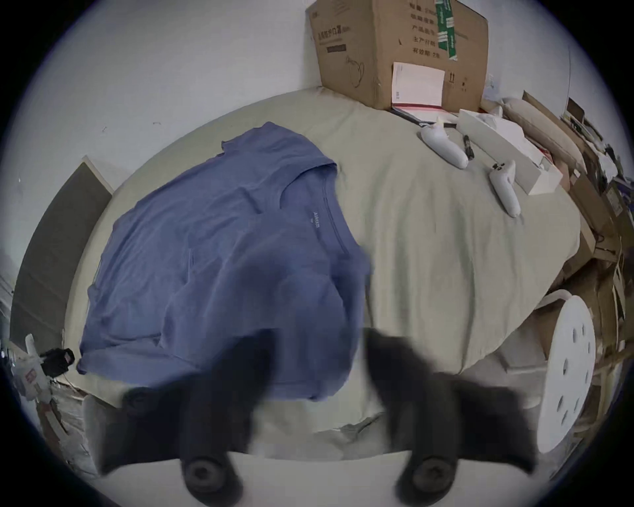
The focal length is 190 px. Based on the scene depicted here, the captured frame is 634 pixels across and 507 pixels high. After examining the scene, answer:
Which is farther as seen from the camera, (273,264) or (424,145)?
(424,145)

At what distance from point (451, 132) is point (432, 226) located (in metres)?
0.367

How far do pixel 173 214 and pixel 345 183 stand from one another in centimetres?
32.0

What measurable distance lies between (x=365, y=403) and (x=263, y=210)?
0.254 meters

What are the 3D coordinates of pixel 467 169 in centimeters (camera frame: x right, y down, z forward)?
(28.5, -15.9, 25.6)

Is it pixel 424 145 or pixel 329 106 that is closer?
pixel 424 145

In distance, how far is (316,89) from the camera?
0.685 metres

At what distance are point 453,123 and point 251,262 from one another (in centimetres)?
60.9

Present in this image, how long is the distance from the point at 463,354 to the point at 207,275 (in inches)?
12.40

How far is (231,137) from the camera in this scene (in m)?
0.454

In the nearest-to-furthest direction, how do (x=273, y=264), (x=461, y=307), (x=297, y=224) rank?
(x=461, y=307), (x=273, y=264), (x=297, y=224)

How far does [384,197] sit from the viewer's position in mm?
235

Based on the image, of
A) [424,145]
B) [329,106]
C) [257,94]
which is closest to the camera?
[424,145]

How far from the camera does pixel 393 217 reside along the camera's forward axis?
0.216m

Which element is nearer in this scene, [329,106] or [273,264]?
[273,264]

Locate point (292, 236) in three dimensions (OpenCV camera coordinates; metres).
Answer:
(-0.031, -0.022, 0.239)

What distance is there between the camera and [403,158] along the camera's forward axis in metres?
0.280

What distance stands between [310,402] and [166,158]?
921 millimetres

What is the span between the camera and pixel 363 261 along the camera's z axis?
0.192m

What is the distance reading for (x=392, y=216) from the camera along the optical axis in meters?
0.217

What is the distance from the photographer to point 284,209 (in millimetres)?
243

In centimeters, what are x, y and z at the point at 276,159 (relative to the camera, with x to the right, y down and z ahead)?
(-7.4, -17.3, 31.3)

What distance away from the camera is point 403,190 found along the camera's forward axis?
0.239 m
